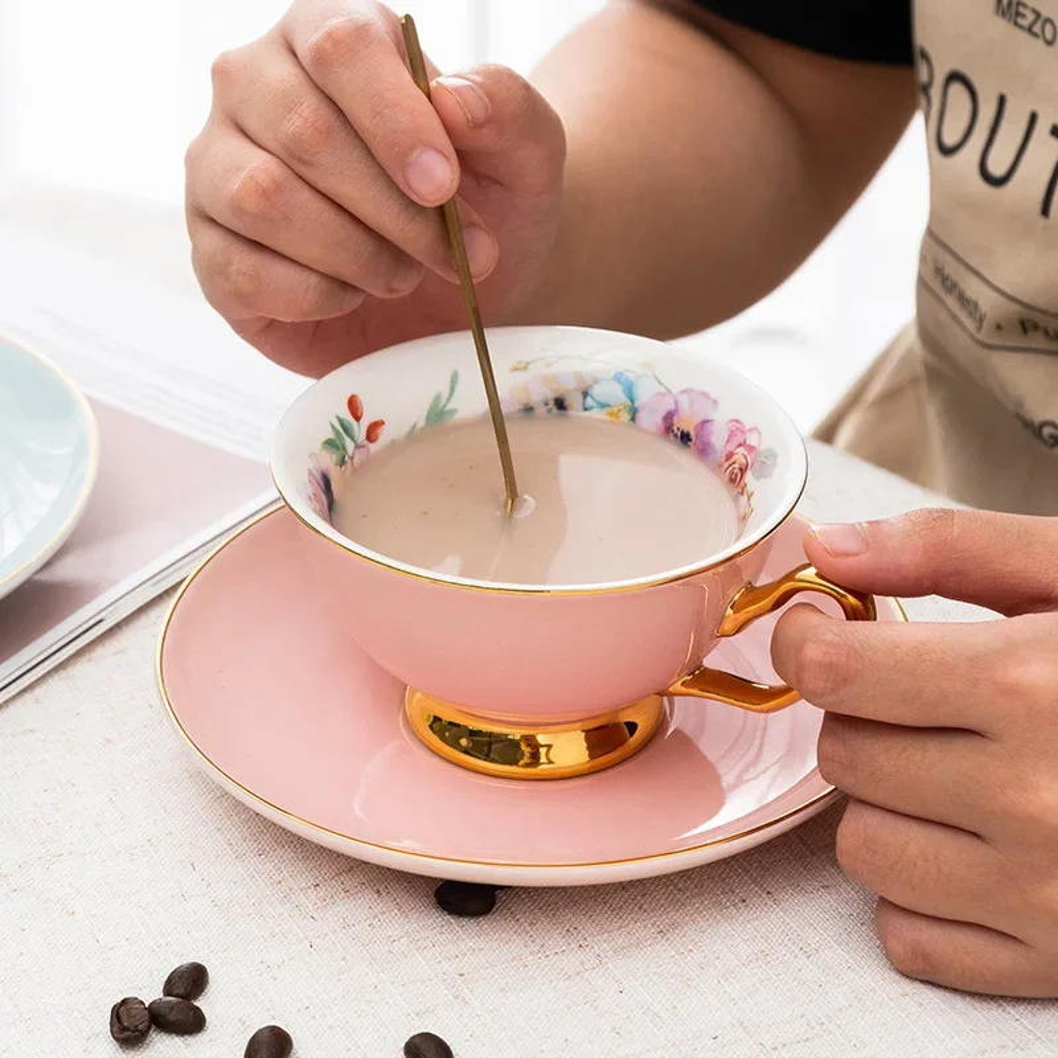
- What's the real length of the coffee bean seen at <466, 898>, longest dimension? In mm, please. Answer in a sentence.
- It measures roughly 11 mm.
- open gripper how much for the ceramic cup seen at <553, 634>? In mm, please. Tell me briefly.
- Around 89 mm, I'd say.
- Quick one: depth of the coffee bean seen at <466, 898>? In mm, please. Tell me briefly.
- Approximately 399 mm.
